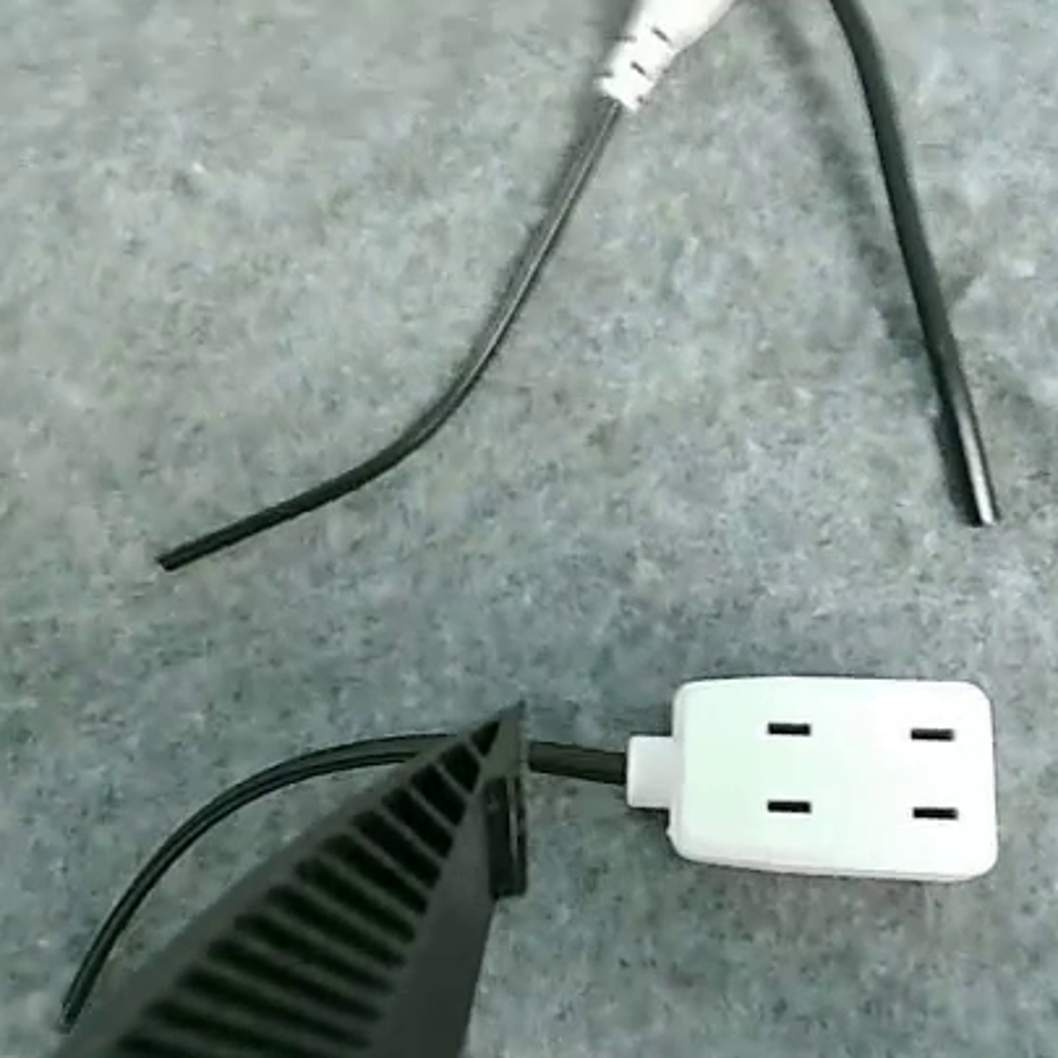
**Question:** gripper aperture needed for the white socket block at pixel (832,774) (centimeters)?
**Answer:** 3.0 centimeters

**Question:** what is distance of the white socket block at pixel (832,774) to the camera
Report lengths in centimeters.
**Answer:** 18.1 centimeters

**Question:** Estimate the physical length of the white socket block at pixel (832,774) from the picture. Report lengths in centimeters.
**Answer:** 5.7 centimeters

